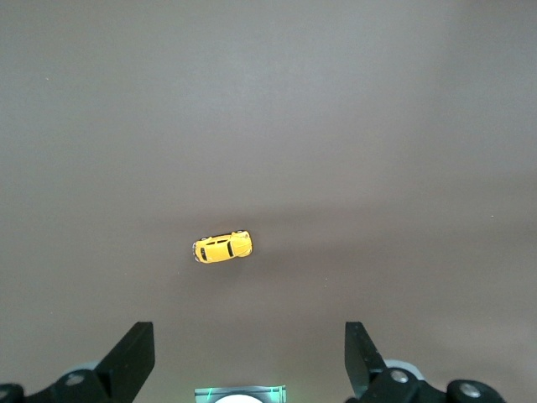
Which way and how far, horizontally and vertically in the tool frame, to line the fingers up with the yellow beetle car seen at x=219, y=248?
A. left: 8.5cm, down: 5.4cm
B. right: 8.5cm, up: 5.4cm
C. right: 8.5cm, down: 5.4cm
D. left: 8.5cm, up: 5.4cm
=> A. left: 8.5cm, down: 5.4cm
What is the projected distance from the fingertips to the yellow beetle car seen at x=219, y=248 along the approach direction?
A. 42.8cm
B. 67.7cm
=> A. 42.8cm
